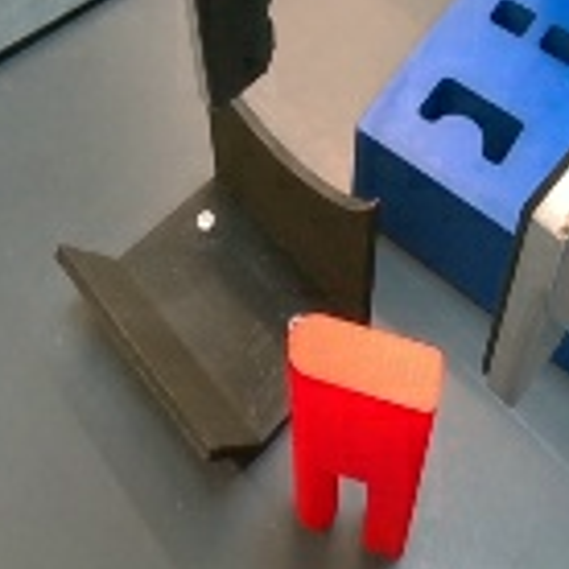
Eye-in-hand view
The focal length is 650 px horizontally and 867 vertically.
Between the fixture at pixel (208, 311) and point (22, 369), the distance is 9.7 cm.
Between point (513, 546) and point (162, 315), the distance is 19.4 cm.
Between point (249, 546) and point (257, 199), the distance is 14.3 cm.
